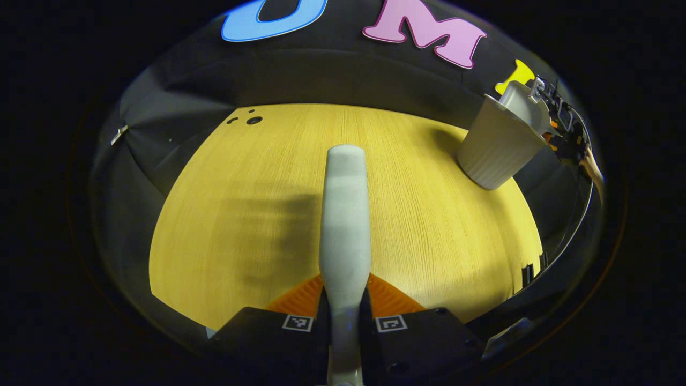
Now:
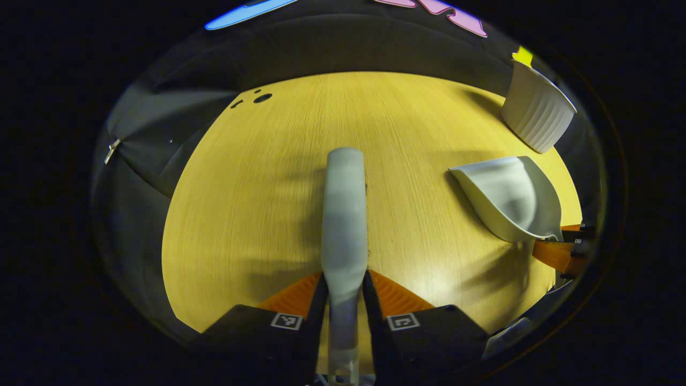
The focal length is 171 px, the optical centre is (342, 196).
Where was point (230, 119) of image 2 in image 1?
[226, 134]
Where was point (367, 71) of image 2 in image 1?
[347, 103]
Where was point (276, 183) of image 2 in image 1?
[254, 194]
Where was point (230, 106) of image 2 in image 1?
[227, 121]
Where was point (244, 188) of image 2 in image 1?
[232, 194]
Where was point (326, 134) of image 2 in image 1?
[295, 162]
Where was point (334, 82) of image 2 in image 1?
[315, 114]
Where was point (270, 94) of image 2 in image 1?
[261, 117]
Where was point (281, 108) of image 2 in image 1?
[270, 131]
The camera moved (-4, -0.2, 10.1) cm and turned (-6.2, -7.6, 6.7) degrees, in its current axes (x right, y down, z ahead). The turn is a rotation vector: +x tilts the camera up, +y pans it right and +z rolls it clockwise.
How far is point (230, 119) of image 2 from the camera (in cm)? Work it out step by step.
In image 1: (226, 134)
Lens distortion: too large to triangulate
Depth by eye: about 32.3 cm
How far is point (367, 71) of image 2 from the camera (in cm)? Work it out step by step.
In image 1: (347, 103)
Lens distortion: too large to triangulate
Depth by eye: about 39.0 cm
